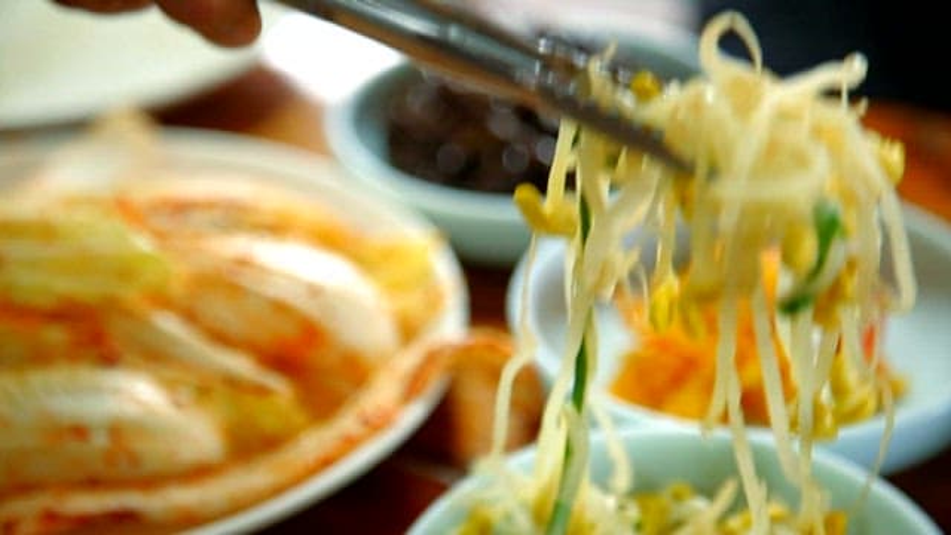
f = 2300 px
The length of the white bowl located at (453, 204) is what? Tell me briefly. Answer: That's around 110mm.
What is the distance between the black bean side dish located at (467, 137) and the white bowl located at (453, 204), measured point to point? Tell me briefly. Answer: ~45mm
